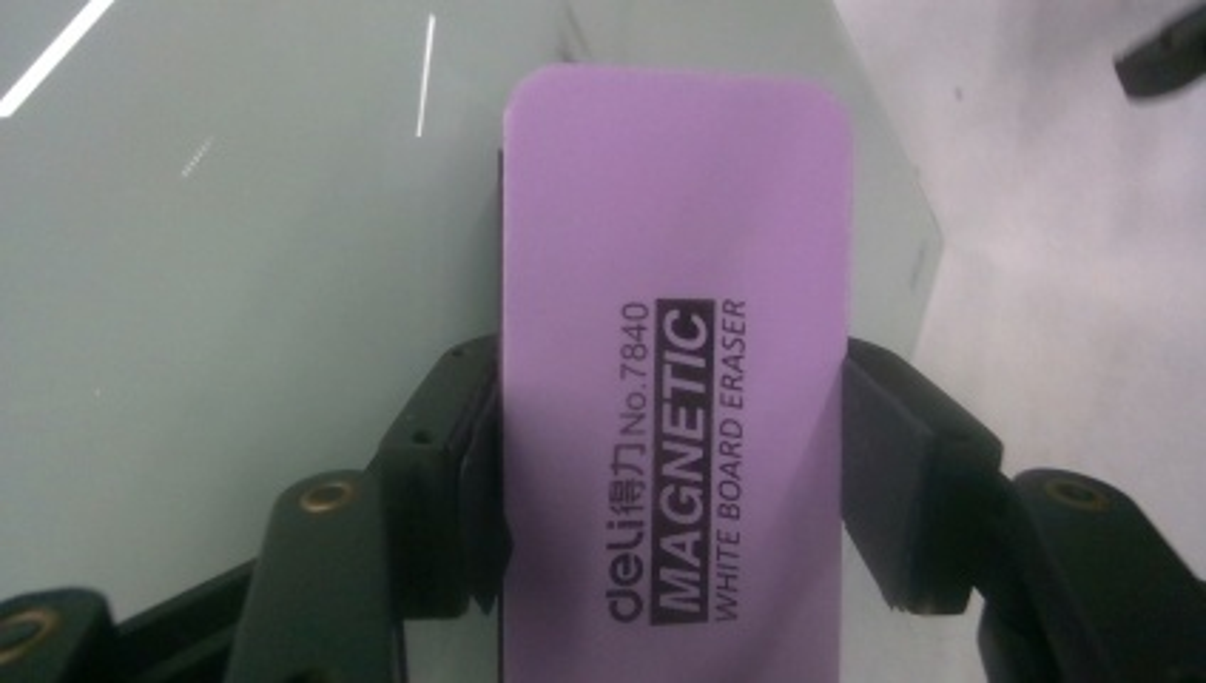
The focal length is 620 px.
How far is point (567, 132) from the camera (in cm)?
8.0
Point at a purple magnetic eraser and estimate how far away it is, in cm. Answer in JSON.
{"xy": [675, 172], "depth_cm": 8.1}
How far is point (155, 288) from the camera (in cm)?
9.7
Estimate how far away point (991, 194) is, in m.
0.243
